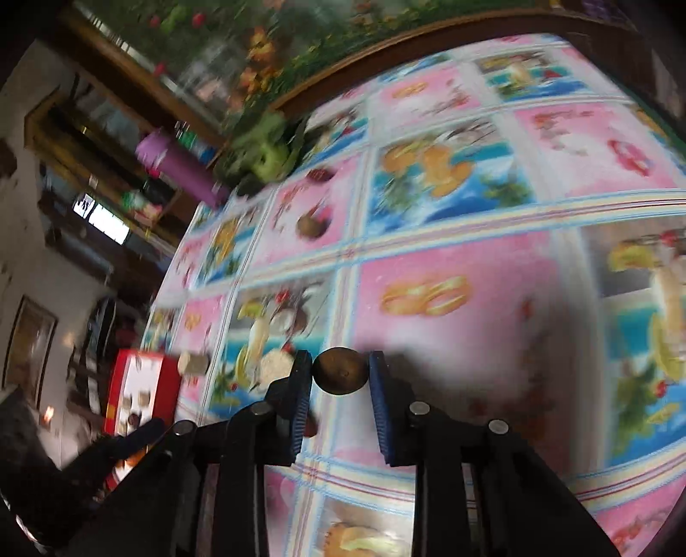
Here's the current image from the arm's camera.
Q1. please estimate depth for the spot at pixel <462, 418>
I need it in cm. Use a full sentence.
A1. From the lens, the spot at pixel <462, 418> is about 10.0 cm away.

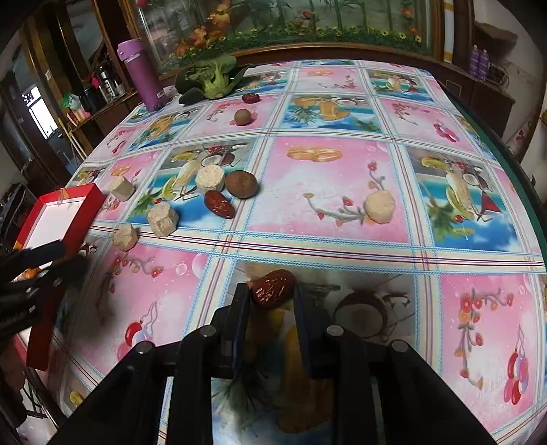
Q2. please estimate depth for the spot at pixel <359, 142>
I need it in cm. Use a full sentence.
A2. From the lens, the spot at pixel <359, 142> is about 20.6 cm away.

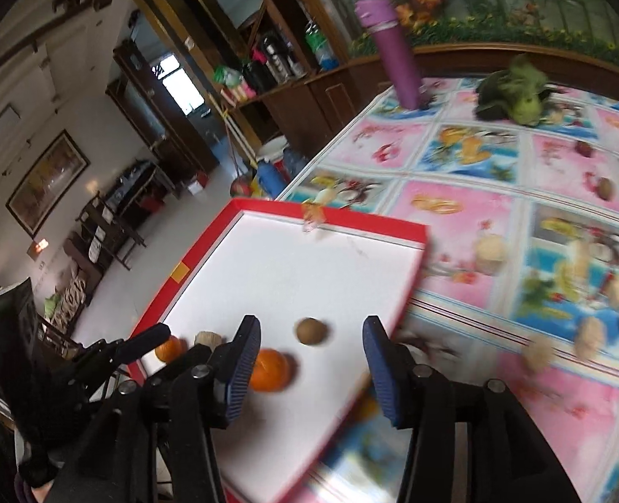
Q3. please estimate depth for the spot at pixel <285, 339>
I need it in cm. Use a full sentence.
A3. From the lens, the spot at pixel <285, 339> is about 20.1 cm away.

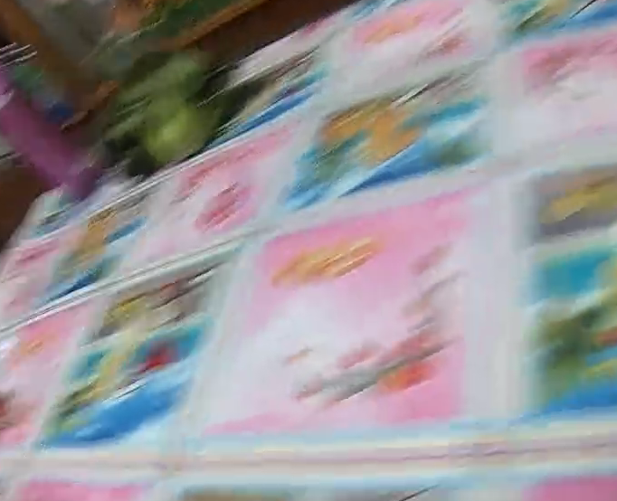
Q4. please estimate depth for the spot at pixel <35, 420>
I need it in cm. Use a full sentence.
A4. From the lens, the spot at pixel <35, 420> is about 32.7 cm away.

